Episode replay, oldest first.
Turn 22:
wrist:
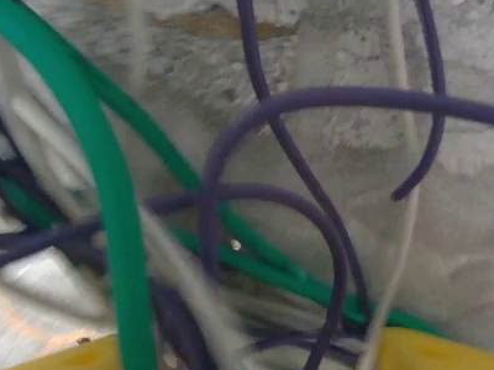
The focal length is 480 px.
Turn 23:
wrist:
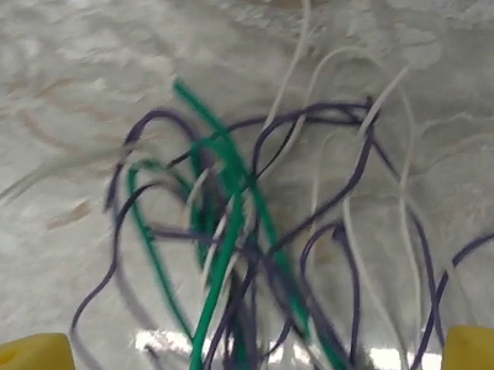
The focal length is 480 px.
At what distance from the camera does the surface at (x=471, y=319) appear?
15.4 centimeters
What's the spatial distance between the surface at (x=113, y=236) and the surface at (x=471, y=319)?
13.4 centimeters
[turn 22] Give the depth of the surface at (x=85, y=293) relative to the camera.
10.1 centimeters
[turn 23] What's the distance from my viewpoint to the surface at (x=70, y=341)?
20.9 centimeters
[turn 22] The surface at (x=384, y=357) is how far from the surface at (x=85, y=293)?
6.0 centimeters
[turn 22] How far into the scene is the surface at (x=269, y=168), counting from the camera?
8.5 centimeters
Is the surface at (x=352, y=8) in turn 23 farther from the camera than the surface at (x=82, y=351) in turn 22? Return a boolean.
true
